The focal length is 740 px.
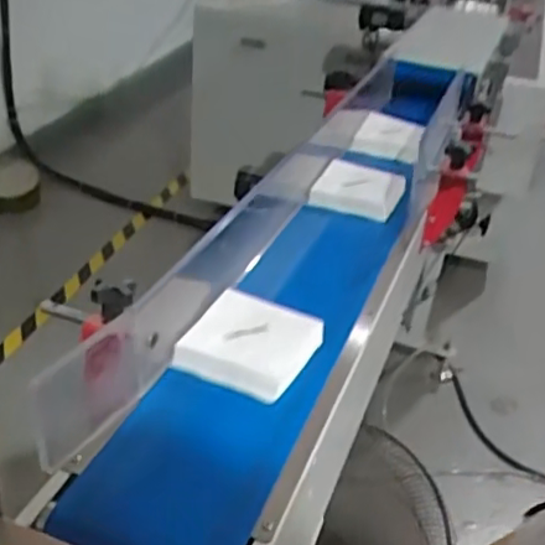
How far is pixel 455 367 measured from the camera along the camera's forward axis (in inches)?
82.26

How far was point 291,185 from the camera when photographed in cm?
105.2

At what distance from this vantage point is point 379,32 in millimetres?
1982

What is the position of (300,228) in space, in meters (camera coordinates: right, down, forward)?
(0.038, -0.060, 1.017)

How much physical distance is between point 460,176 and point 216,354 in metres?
0.541

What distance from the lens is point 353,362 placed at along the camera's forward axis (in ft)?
2.648

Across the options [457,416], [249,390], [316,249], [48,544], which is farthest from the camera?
[457,416]

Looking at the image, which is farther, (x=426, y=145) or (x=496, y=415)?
(x=496, y=415)

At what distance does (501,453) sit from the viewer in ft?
6.075

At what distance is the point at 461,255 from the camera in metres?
2.400

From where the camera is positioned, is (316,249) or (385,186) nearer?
(316,249)

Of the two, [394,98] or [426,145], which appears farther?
[394,98]

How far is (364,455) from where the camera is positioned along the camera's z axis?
116.6 cm

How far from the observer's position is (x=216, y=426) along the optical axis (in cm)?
68.3

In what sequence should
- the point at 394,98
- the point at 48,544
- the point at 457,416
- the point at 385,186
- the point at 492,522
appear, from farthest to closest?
the point at 457,416 > the point at 492,522 > the point at 394,98 > the point at 385,186 > the point at 48,544

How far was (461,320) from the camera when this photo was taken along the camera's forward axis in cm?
239.7

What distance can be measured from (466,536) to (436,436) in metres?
0.258

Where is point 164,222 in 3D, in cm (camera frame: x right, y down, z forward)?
(-36.7, -17.0, 249.9)

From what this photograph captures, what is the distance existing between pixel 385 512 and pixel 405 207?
1.659 ft

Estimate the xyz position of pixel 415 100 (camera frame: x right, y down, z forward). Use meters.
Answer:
(0.294, -0.352, 1.547)

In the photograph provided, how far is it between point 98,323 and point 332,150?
65.8 cm

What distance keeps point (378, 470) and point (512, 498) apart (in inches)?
28.00

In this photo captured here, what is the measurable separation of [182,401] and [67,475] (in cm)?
13.5
